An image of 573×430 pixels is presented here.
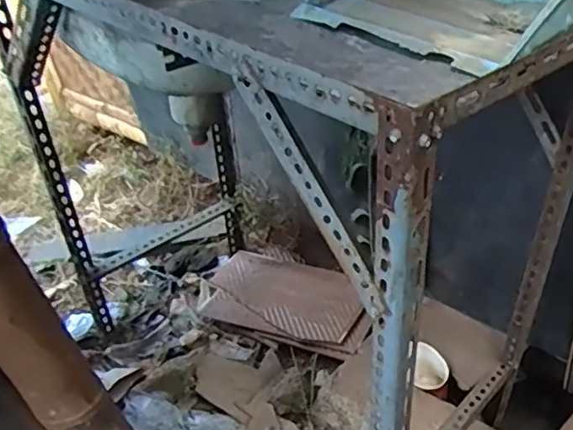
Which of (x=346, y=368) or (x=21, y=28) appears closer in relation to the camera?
(x=21, y=28)

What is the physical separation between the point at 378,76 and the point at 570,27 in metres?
0.23

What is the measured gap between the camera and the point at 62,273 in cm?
166.9

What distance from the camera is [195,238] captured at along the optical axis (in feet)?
5.41

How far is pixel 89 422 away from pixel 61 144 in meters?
1.66

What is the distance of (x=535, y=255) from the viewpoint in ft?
2.97

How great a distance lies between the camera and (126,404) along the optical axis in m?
1.22

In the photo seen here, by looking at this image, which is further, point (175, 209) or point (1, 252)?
point (175, 209)

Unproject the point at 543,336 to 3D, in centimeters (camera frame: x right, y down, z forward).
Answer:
(46.4, 21.8, 101.5)

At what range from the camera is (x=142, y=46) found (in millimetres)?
832

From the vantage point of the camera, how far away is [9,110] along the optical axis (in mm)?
2416

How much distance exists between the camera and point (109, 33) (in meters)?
0.89

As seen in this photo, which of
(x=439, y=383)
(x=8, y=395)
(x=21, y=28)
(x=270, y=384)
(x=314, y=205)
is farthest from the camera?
(x=270, y=384)

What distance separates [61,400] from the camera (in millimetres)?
727

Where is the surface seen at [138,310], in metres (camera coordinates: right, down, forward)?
(-0.344, 0.232, 1.496)

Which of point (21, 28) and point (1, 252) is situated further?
point (21, 28)

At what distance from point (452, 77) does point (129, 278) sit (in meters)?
1.19

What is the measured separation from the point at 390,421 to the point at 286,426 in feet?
1.66

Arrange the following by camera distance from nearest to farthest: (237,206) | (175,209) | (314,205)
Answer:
1. (314,205)
2. (237,206)
3. (175,209)

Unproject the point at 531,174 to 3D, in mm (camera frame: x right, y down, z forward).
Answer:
(389, -66, 922)

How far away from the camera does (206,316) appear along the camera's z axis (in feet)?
4.68

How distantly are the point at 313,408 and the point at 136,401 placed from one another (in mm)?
348

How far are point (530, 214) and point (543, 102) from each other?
231mm
